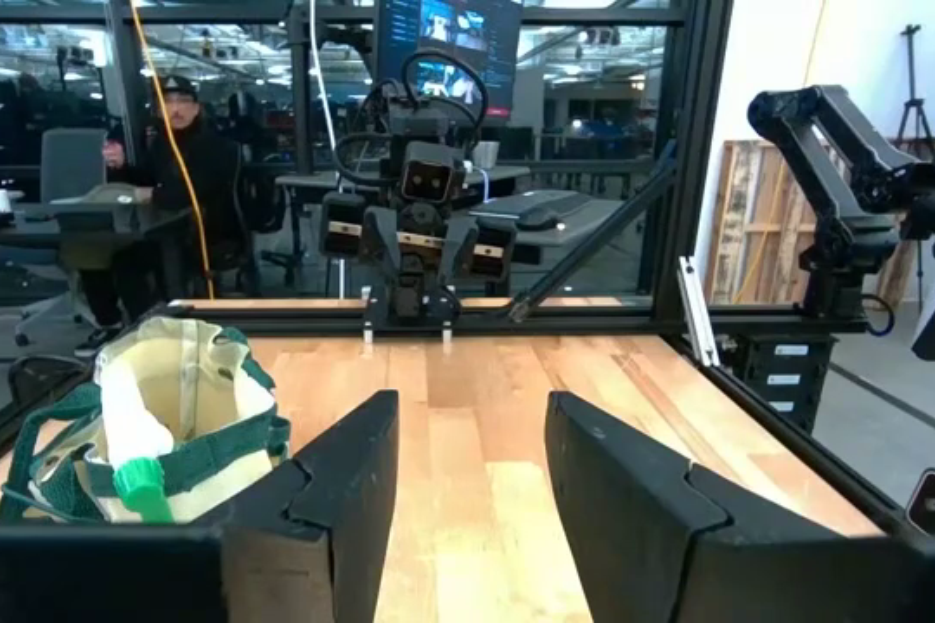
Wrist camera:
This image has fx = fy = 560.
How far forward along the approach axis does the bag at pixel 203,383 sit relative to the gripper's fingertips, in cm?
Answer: 27.6 cm
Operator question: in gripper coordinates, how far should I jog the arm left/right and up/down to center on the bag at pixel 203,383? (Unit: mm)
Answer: 171 mm left, 133 mm down
